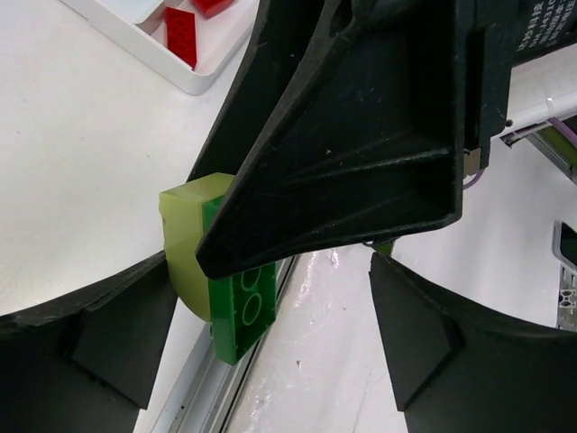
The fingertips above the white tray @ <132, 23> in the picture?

no

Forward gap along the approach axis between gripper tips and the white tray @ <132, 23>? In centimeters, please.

30.7 centimeters

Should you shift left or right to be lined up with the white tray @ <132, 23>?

left

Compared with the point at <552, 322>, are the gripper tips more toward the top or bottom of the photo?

top

